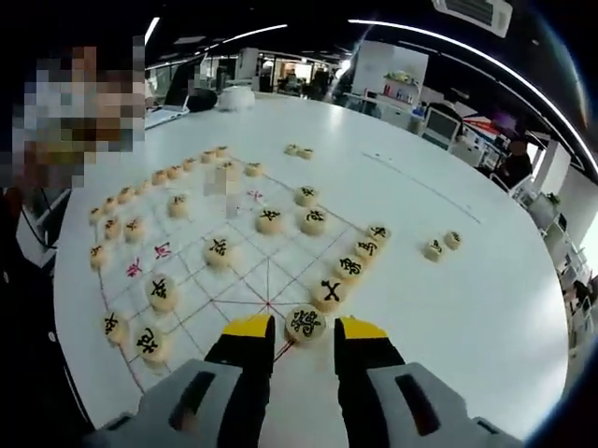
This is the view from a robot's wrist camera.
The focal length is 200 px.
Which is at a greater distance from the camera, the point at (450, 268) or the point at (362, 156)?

the point at (362, 156)

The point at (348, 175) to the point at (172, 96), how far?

862 mm

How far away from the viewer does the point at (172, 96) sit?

583 mm

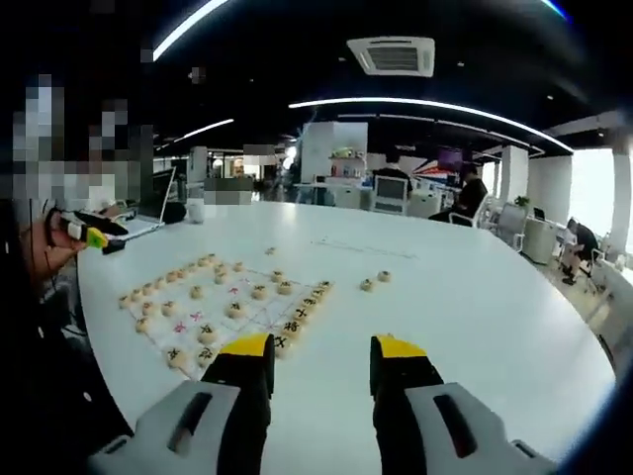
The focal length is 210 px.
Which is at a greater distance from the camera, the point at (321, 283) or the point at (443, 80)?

the point at (443, 80)

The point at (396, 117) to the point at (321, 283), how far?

5276 mm

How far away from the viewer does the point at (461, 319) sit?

252 mm

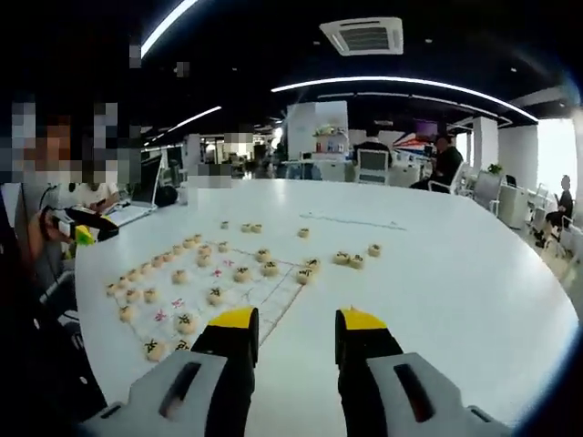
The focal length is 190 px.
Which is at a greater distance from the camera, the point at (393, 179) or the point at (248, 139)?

the point at (248, 139)

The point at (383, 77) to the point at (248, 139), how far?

3903 mm

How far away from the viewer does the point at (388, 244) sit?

353 mm

